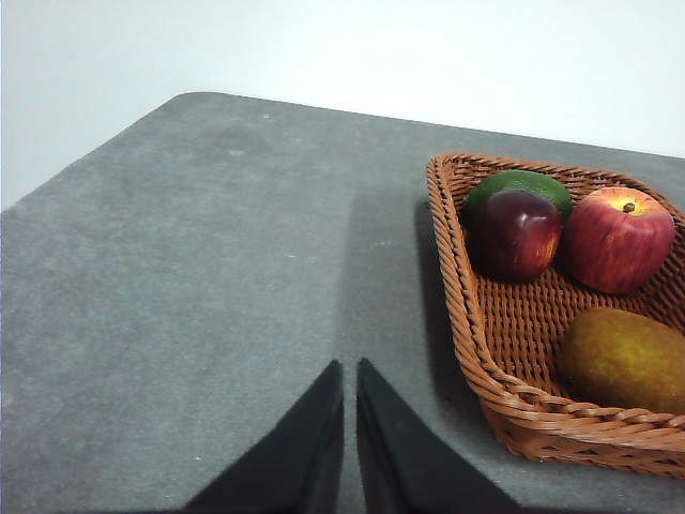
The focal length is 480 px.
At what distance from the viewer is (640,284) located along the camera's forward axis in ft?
1.150

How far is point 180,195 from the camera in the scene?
428mm

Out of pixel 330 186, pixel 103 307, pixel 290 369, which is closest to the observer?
pixel 290 369

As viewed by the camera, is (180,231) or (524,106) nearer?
(180,231)

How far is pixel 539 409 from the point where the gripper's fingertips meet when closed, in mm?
113

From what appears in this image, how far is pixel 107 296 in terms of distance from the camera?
30.7 centimetres

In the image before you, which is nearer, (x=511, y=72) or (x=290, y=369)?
(x=290, y=369)

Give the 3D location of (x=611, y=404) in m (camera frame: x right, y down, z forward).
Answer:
(0.134, 0.075, 0.250)

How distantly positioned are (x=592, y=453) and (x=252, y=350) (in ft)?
0.599

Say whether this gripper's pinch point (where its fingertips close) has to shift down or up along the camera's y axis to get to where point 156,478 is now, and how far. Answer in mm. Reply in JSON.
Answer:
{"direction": "down", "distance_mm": 66}

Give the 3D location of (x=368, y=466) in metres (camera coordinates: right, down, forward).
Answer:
(0.004, 0.043, 0.101)

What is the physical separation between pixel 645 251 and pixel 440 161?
170 millimetres

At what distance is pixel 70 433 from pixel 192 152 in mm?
349

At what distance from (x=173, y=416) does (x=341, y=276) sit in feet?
0.508

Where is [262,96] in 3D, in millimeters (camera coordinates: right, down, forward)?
(-124, -228, 689)

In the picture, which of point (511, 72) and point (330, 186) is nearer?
point (330, 186)

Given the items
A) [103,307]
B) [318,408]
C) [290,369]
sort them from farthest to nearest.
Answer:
[103,307] > [290,369] > [318,408]

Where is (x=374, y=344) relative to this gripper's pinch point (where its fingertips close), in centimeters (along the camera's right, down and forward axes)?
(1.4, 2.4, 17.6)

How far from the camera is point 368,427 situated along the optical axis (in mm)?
95

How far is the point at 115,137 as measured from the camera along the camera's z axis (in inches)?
20.55

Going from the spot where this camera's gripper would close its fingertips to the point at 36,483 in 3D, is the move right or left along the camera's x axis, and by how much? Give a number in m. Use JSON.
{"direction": "left", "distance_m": 0.132}

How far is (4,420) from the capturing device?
22.6cm

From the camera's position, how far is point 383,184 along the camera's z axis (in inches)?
19.72

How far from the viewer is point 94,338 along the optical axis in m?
0.276

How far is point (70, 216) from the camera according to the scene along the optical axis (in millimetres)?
378

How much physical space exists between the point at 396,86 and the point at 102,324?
1.705ft

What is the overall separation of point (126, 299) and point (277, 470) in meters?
0.265
